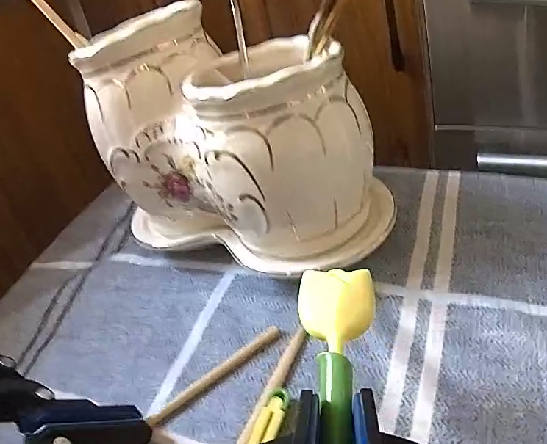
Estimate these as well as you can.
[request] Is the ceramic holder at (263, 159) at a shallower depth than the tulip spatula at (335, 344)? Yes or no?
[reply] no
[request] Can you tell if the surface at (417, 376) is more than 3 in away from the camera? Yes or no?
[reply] yes
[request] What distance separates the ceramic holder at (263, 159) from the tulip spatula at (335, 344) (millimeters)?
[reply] Somewhere around 96 mm.
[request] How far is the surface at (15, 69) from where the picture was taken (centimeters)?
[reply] Estimated at 51.0 cm.
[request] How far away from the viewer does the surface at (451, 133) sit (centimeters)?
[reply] It's about 54.4 cm away.
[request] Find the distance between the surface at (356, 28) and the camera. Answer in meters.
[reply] It's roughly 0.506 m from the lens.
